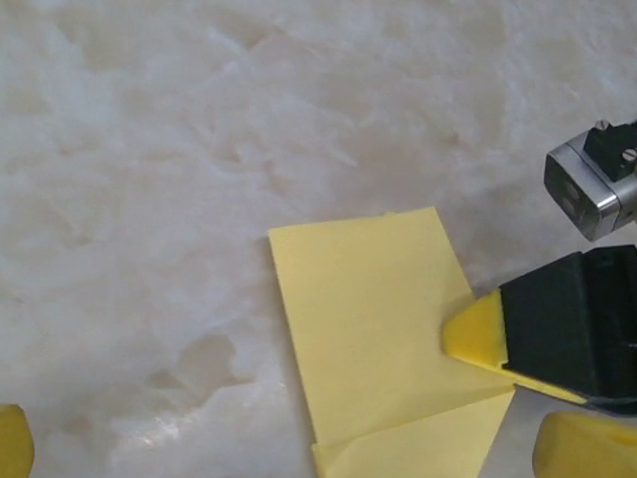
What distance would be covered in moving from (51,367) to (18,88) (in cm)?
13.0

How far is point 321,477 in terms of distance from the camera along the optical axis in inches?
8.49

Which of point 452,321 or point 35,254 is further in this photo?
point 452,321

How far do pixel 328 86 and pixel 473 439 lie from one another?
0.208 metres

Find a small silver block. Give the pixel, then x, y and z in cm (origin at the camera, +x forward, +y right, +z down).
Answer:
[592, 188], at (24.3, 12.5, -2.3)

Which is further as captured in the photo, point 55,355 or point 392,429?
point 392,429

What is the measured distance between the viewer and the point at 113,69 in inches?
9.89

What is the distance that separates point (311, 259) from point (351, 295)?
0.026m

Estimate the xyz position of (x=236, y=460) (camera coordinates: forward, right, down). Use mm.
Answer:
(209, -34, 93)

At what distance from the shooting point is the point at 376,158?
30.3cm

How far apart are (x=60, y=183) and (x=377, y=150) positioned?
17.5cm

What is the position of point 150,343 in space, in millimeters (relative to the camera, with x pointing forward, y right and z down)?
(211, -71, 45)

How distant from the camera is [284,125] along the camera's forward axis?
0.931 feet

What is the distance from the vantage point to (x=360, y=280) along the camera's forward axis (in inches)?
9.90

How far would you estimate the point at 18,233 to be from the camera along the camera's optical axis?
0.204 meters

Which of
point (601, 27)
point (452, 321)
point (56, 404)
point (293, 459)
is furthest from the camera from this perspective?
point (601, 27)

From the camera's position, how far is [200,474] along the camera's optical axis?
20.1 cm

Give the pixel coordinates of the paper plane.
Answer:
(372, 311)

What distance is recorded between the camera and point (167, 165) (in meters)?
0.245
